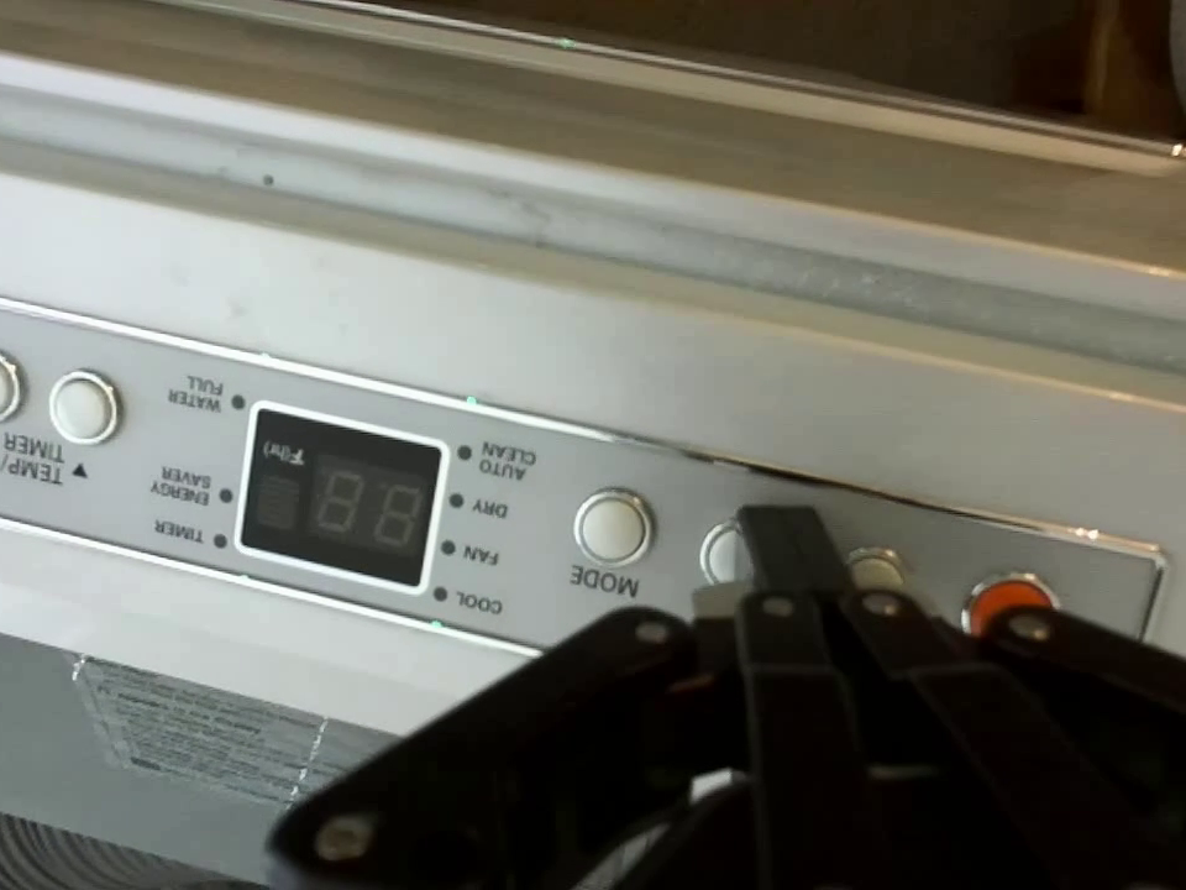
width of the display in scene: 0.04 meters
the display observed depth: 0.19 meters
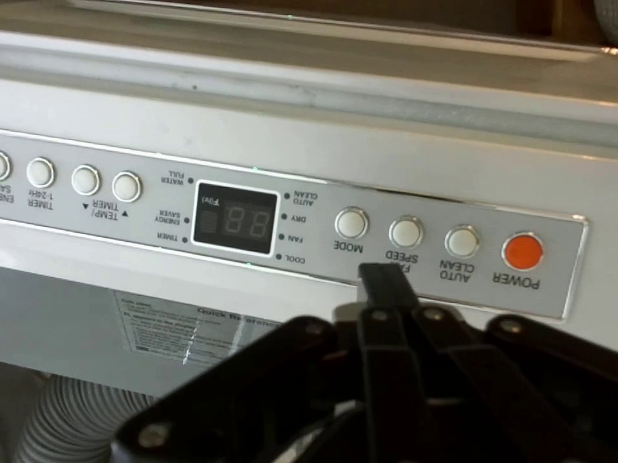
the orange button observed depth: 0.21 meters
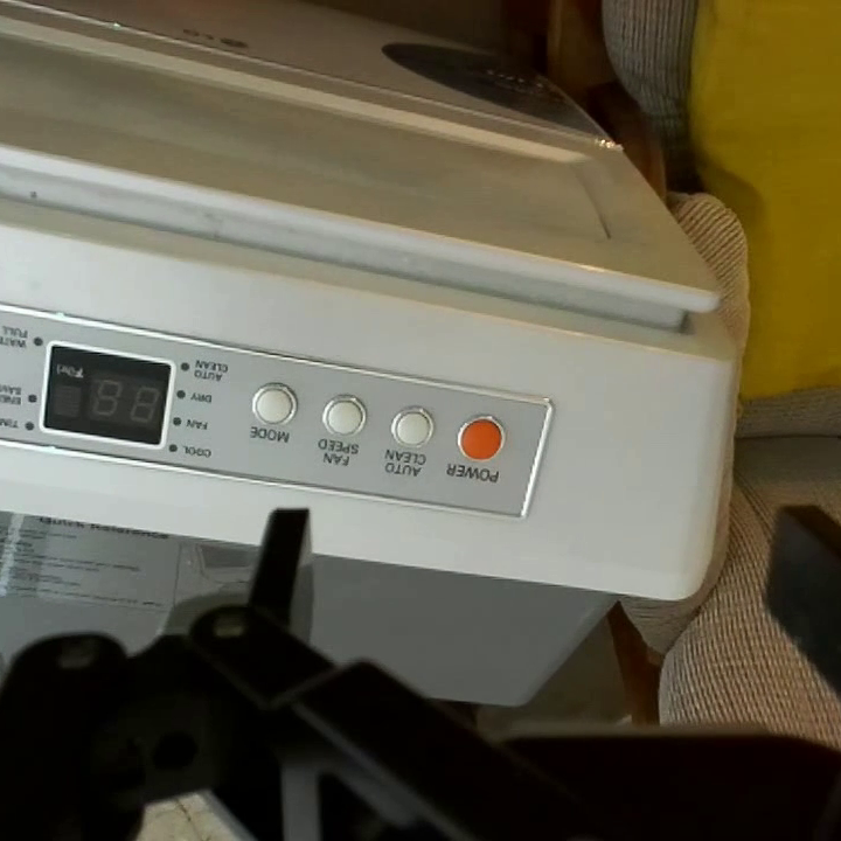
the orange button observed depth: 0.32 meters
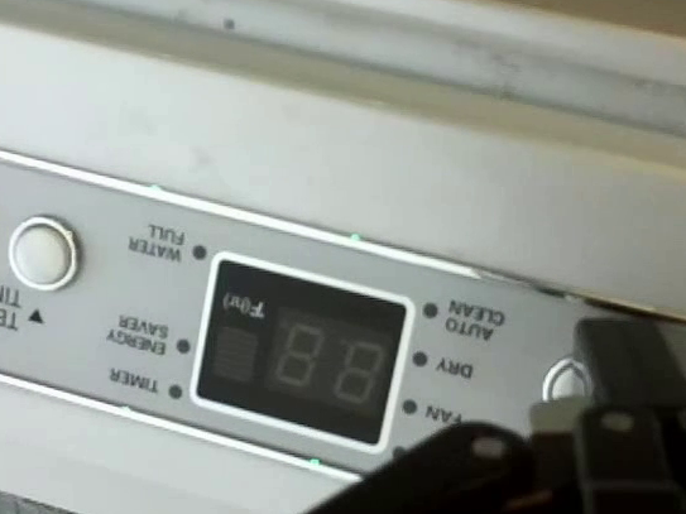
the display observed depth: 0.19 meters
